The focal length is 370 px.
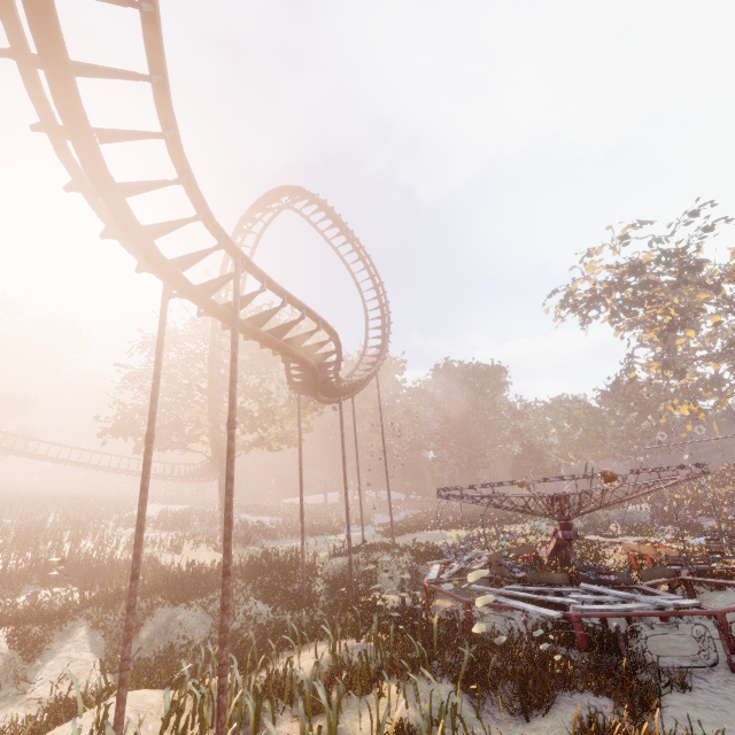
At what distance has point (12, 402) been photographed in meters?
44.4

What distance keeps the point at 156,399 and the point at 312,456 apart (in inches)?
2506

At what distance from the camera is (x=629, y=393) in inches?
2324

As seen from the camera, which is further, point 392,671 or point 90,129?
point 392,671

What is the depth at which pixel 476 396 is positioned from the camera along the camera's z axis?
234ft

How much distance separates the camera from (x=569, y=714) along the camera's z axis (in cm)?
694

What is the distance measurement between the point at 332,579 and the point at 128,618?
1333cm

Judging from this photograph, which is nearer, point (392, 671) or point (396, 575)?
point (392, 671)

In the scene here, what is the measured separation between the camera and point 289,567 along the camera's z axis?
56.9 feet

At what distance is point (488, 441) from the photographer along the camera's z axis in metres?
72.6

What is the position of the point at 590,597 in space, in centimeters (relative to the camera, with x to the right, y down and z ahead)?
(632, 652, 1040)

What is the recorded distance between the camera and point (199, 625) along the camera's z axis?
42.9ft

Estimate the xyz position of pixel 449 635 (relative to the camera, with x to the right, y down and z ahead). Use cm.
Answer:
(232, 756, 1037)

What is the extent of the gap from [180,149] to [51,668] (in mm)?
14072

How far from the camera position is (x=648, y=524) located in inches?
1150

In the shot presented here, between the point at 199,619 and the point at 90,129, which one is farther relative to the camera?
the point at 199,619

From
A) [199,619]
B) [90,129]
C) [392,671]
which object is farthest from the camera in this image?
[199,619]

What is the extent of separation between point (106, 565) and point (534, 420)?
74.5m

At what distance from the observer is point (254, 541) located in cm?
2998

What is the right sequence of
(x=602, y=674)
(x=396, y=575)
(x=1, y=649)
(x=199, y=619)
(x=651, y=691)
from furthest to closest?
(x=396, y=575)
(x=199, y=619)
(x=1, y=649)
(x=602, y=674)
(x=651, y=691)

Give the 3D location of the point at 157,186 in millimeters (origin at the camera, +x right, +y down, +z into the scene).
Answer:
(-3836, -3311, 6727)

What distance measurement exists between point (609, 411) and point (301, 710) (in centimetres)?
6998

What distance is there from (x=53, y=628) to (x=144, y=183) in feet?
46.4
